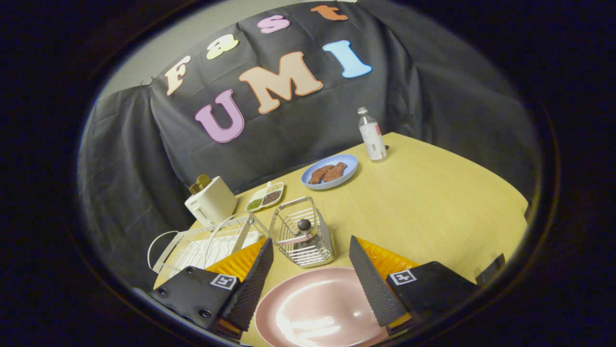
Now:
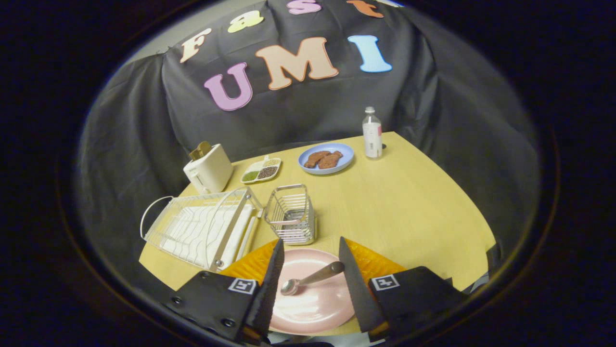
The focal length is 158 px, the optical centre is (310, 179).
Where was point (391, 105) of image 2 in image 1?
[382, 106]
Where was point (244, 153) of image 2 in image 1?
[246, 185]
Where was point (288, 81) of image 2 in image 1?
[276, 102]
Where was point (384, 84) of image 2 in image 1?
[369, 86]
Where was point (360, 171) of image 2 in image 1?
[368, 176]
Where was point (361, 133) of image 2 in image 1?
[360, 139]
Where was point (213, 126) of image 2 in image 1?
[211, 161]
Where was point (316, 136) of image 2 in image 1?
[316, 154]
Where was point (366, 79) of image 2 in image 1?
[351, 85]
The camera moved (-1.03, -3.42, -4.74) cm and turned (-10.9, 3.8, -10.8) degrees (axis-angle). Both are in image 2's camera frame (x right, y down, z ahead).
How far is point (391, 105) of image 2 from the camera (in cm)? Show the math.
Match in image 1: (382, 106)
Lens distortion: too large to triangulate
Depth by eye: about 65.3 cm
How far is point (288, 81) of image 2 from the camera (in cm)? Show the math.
Match in image 1: (276, 102)
Lens distortion: too large to triangulate
Depth by eye: about 65.8 cm
